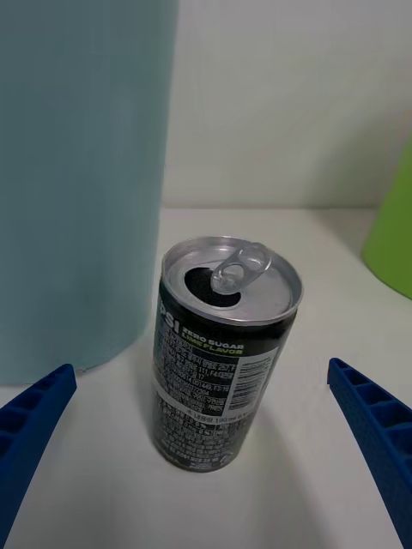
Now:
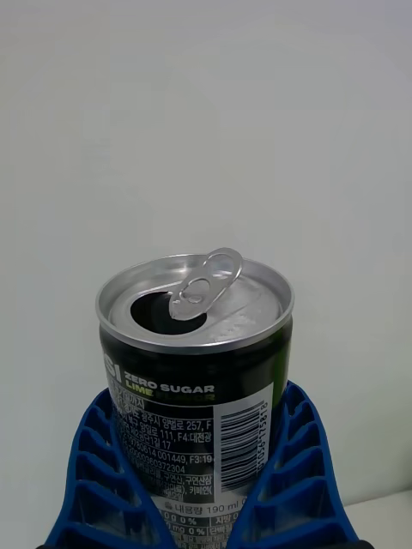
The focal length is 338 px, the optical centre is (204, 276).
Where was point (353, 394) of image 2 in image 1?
[275, 50]
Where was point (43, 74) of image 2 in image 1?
out of view
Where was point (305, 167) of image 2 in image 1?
out of view
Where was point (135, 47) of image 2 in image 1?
out of view
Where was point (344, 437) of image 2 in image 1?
[259, 115]
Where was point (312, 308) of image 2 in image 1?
out of view
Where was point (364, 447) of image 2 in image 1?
[278, 137]
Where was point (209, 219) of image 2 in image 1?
out of view
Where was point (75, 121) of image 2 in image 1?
out of view
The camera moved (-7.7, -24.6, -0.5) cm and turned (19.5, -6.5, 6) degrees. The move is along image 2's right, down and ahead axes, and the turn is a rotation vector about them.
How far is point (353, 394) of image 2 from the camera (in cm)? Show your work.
Same point in image 1: (275, 50)
Lens distortion: small
With the camera's turn undone = (275, 50) rotated by (-19.5, 6.5, -6) degrees = (287, 180)
Parallax in y = 180 − 394 = -214 px
Pixels from centre = 180 − 276 = -96 px
Depth = (focal length × move down − pixels from centre × move ahead) ÷ parallax = (338 × (-24.6) − (-96) × (-0.5)) ÷ (-214) = (-8314.8 − 48) ÷ (-214) = -8362.8 ÷ (-214) = 39.1 cm
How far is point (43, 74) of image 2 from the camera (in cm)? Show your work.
Same point in image 1: out of view, so can't triangulate
Depth ≈ 23.3 cm
